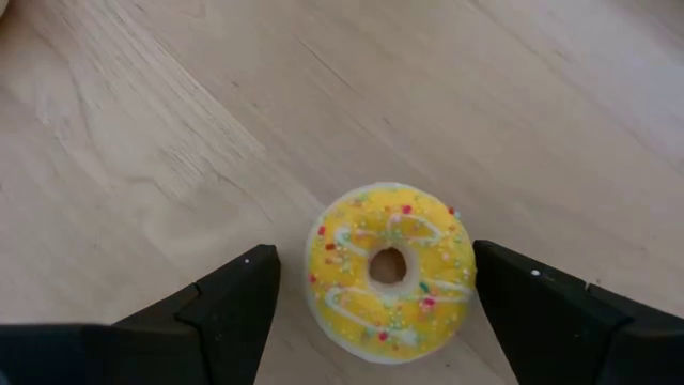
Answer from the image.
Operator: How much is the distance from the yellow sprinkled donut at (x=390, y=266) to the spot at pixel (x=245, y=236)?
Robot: 4.3 cm
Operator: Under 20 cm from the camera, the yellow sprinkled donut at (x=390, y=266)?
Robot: yes
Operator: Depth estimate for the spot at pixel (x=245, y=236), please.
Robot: 10.1 cm
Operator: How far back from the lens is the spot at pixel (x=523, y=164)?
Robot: 10.6 cm
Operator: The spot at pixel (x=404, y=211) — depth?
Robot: 8.4 cm
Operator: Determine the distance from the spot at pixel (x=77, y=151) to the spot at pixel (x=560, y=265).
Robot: 14.9 cm
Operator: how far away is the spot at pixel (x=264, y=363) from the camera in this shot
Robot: 9.7 cm
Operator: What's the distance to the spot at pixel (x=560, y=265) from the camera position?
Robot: 10.2 cm
